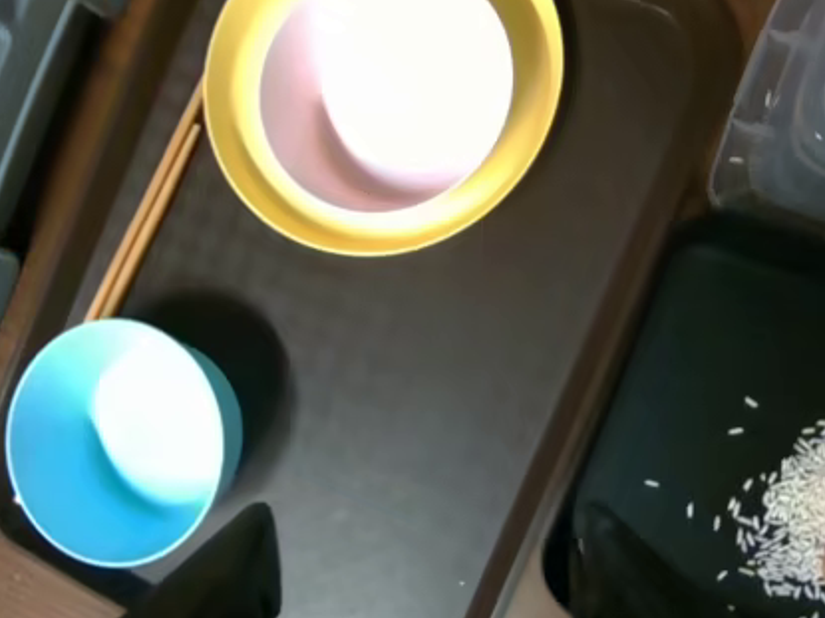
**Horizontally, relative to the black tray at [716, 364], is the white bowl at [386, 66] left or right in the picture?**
Left.

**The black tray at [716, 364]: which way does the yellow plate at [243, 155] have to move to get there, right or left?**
Right.

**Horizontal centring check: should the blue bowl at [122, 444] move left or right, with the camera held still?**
Right.

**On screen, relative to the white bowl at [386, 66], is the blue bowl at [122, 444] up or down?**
Down.

